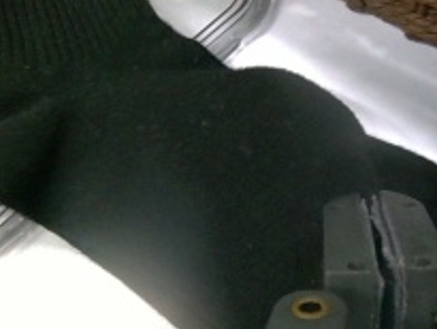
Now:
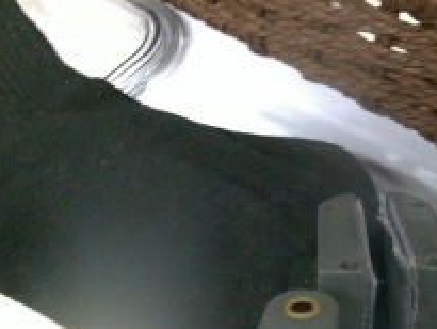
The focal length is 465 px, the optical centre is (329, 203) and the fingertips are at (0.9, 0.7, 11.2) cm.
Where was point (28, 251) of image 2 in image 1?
[131, 212]
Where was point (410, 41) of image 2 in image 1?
out of view
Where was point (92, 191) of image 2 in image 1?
[193, 148]
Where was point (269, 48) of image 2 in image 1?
[370, 3]
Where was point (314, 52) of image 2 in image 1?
[423, 6]
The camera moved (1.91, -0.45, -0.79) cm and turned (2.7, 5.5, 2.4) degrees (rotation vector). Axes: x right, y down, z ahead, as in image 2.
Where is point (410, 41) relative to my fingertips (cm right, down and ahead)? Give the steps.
Match in image 1: out of view, so can't triangulate
Depth by eye ≈ 14.3 cm
Right of the camera = (x - centre x) × depth / focal length = (410 - 329) × 14.3 / 465 = 2.5 cm
Down from the camera = (y - centre y) × depth / focal length = (41 - 203) × 14.3 / 465 = -5.0 cm
From the fingertips = (right, down, depth) - fingertips = (2.5, -5.0, 14.3) - (0.9, 0.7, 11.2) = (1.6, -5.7, 3.1) cm
Would closing now pinch that exact spot? no
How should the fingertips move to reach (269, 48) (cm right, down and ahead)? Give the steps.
Match in image 1: (370, 3)
Lens distortion: small
With the camera's turn undone = (370, 3) rotated by (-2.7, -5.5, -2.4) degrees = (317, 28)
Shift in x = 317 - 269 = 48 px
Pixels from centre = 317 - 329 = -12 px
Depth = (focal length × move right - pixels from centre × move ahead) / shift = (465 × 1.91 - (-12) × (-0.79)) / 48 = (888.15 - 9.48) / 48 = 878.67 / 48 = 18.3 cm
Right of the camera = (x - centre x) × depth / focal length = (269 - 329) × 18.3 / 465 = -2.4 cm
Down from the camera = (y - centre y) × depth / focal length = (48 - 203) × 18.3 / 465 = -6.1 cm
From the fingertips = (right, down, depth) - fingertips = (-2.4, -6.1, 18.3) - (0.9, 0.7, 11.2) = (-3.3, -6.8, 7.1) cm
Would closing now pinch that exact spot? no
